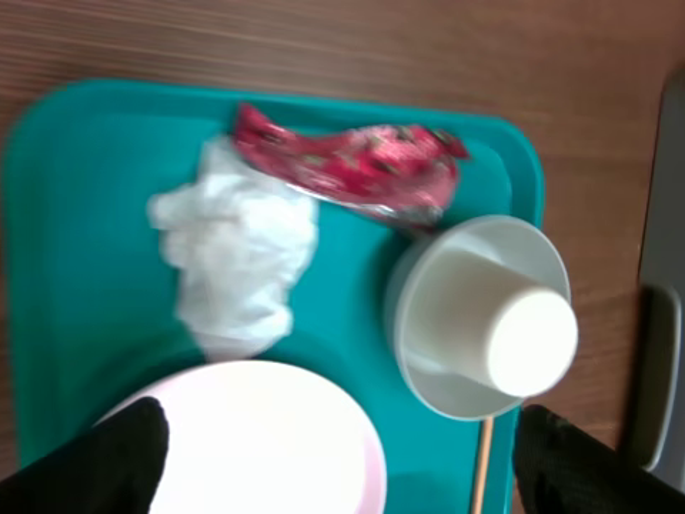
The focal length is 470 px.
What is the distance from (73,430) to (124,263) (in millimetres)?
93

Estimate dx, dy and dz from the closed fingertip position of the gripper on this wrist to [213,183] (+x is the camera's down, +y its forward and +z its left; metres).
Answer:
(-0.069, 0.127, 0.061)

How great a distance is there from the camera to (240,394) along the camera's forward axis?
262mm

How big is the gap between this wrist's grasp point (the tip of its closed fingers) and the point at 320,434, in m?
0.204

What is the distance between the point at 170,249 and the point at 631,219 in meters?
0.341

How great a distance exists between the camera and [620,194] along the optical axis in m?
0.354

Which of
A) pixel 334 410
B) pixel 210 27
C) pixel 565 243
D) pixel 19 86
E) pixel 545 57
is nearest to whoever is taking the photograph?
pixel 19 86

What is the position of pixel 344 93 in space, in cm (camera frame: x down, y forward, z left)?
(-9.5, 26.9, -0.1)

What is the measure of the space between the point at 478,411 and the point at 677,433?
0.636 ft

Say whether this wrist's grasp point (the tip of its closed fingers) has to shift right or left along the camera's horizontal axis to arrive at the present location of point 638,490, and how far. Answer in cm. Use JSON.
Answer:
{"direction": "right", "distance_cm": 4.0}

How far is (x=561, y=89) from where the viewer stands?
321 mm

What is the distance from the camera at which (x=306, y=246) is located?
0.845 feet

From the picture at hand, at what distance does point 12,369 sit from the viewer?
0.717ft

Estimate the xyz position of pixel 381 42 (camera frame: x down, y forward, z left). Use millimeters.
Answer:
(-126, 271, -23)

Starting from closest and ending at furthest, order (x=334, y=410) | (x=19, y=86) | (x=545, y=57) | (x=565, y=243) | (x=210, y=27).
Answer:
(x=19, y=86) → (x=210, y=27) → (x=334, y=410) → (x=545, y=57) → (x=565, y=243)

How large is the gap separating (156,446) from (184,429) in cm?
18.2

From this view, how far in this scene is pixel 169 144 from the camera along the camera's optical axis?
0.239m

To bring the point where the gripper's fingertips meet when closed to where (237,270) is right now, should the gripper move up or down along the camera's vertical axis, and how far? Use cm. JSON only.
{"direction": "up", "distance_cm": 2.7}

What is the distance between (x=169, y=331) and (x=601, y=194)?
1.042 feet

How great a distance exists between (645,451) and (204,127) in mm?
413

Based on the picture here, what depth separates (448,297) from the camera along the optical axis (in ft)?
0.812

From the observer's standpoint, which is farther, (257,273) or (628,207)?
(628,207)

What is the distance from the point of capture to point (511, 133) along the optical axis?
0.290 m

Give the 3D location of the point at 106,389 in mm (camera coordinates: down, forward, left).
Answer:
(70, 246, 126)

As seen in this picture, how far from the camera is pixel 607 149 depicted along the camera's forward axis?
1.126ft

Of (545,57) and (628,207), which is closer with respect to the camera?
(545,57)
